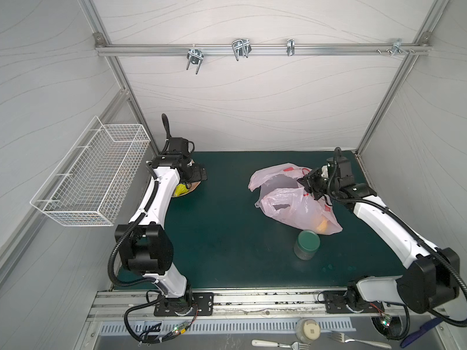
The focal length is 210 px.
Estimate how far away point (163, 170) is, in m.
0.570
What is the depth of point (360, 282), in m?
0.655
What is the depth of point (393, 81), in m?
0.956
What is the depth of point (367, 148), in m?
1.226
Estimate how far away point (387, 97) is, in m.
0.999
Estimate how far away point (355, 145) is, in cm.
126.7
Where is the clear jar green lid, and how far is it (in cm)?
(305, 249), 77.7 cm
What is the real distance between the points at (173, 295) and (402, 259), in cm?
60.0
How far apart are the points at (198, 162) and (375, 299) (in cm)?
91.2
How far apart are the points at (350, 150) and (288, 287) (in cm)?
87.2
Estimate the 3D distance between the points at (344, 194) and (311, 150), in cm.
67.5
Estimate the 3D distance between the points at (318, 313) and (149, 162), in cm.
75.3
